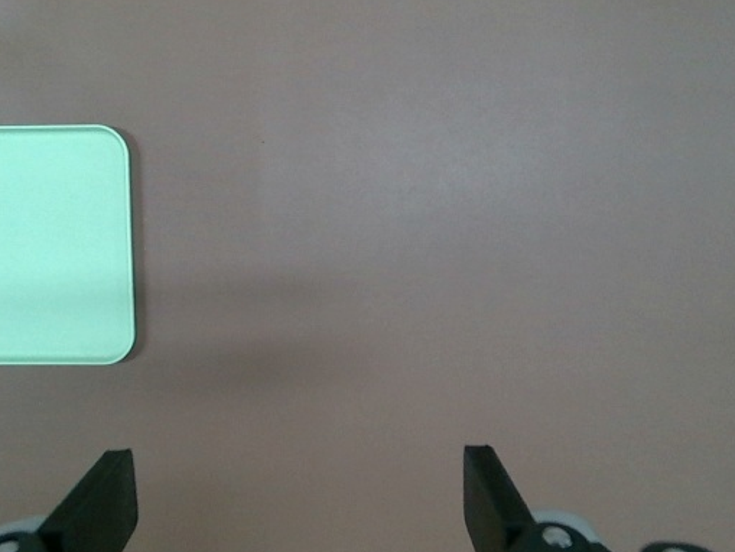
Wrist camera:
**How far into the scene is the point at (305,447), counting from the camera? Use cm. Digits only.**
64.1

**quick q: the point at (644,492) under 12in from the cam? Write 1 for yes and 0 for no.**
0

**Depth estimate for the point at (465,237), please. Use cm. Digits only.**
62.0

